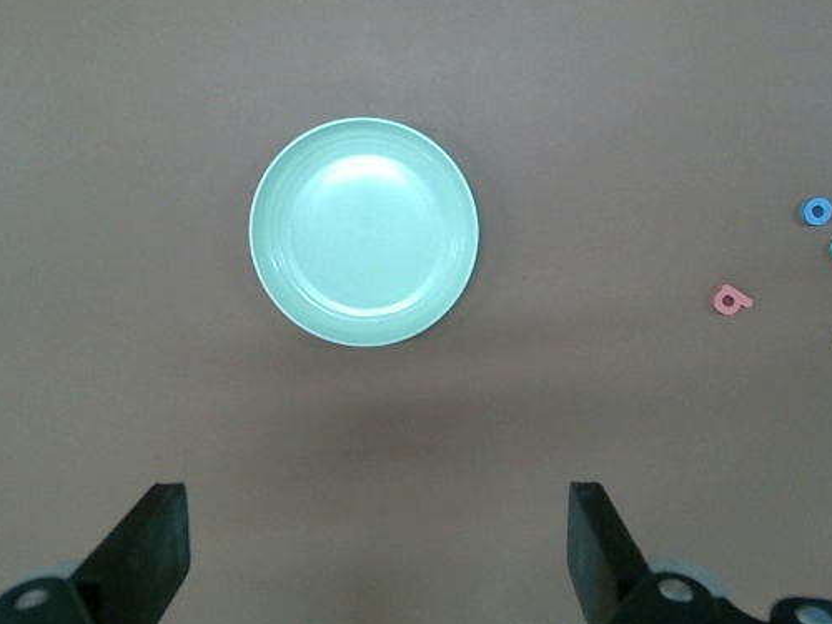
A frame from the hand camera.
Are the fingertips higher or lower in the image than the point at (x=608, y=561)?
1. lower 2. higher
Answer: 2
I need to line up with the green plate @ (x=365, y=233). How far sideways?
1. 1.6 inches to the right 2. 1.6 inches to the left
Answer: 2
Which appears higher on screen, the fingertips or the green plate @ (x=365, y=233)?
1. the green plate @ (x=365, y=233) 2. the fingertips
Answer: 1
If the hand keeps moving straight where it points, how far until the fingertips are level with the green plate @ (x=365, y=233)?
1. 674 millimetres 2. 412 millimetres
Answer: 2
